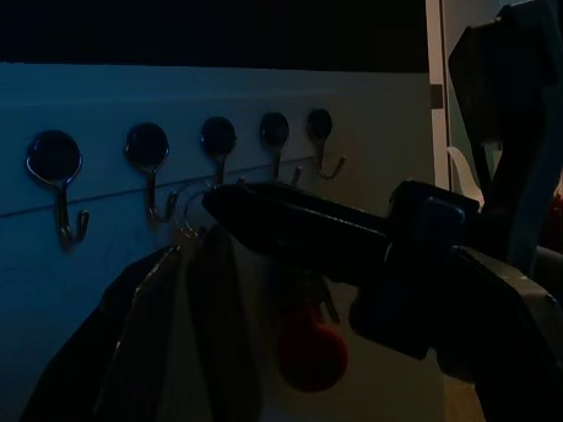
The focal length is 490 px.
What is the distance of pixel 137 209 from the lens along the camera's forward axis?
0.200m

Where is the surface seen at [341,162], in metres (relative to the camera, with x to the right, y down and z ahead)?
(0.038, -0.031, 0.317)

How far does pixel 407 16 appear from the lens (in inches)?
15.42

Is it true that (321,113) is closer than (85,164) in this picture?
No

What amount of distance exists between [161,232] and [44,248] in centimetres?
5.0

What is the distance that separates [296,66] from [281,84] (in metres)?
0.018

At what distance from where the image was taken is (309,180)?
0.292 m

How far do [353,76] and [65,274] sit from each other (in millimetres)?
227

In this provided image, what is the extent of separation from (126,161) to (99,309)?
0.398ft

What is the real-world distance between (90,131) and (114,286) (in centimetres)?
11.0

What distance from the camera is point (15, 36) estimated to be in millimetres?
163

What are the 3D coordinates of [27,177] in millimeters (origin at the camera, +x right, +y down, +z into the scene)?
(-86, -11, 164)

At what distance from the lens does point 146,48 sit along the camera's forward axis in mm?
203

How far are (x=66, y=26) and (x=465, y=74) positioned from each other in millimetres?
149

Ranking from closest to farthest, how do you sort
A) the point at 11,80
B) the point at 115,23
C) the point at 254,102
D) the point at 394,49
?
the point at 11,80
the point at 115,23
the point at 254,102
the point at 394,49

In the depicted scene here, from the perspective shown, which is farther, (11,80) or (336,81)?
(336,81)

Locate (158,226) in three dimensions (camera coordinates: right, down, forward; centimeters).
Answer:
(-5.2, 0.7, 20.9)

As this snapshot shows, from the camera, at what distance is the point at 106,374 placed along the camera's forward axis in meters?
0.070

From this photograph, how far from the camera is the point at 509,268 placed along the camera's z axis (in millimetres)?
92

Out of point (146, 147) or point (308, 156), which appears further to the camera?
point (308, 156)

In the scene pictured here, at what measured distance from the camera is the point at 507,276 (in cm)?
8.7

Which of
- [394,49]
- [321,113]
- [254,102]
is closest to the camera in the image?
[254,102]

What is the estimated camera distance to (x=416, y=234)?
173 mm
